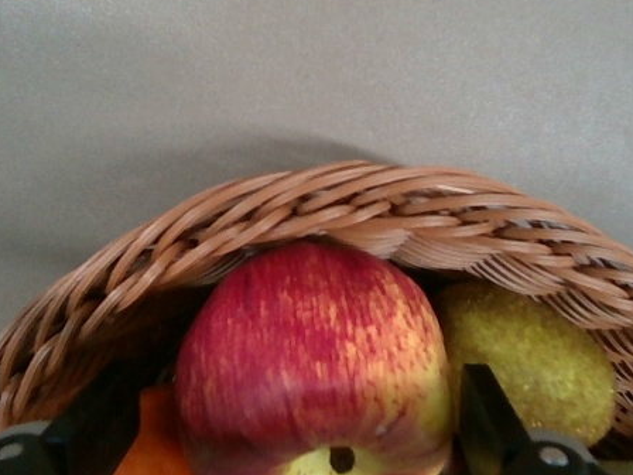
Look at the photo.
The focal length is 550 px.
Which way, and how far, should the hand shift sideways to be centered on the small round red-and-yellow apple located at (312, 388)? Tell me briefly.

From here, 0.6 centimeters to the right.

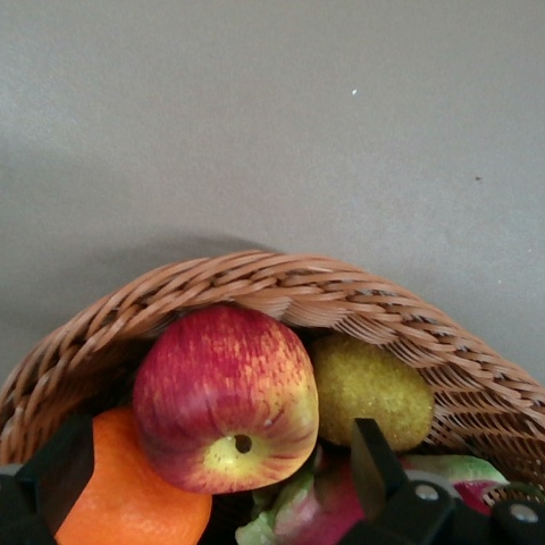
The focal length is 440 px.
Which way, and how far, should the hand shift sideways to be centered on the small round red-and-yellow apple? Tell me briefly.

From here, 0.2 centimeters to the right.

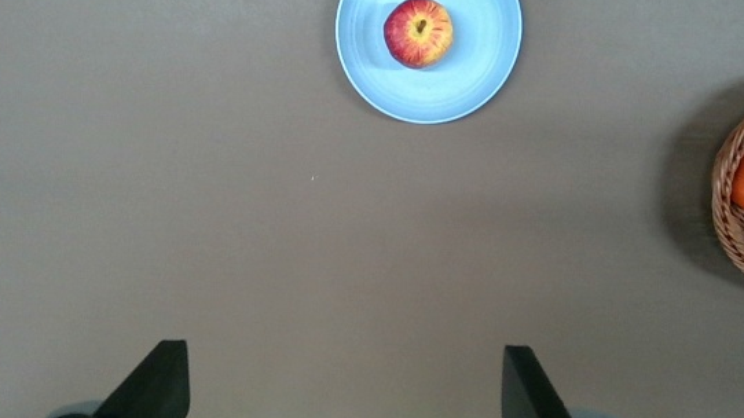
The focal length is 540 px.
Which way, and how far, should the hand shift sideways to be centered on the small round red-and-yellow apple? Tell me briefly.

From here, 5.0 centimeters to the right.

